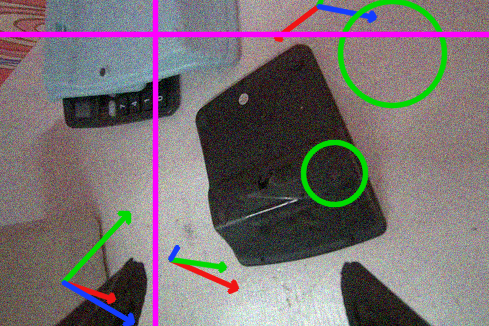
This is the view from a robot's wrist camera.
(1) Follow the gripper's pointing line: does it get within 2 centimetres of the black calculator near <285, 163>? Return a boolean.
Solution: false
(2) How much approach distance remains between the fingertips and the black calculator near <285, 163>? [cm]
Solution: 6.7
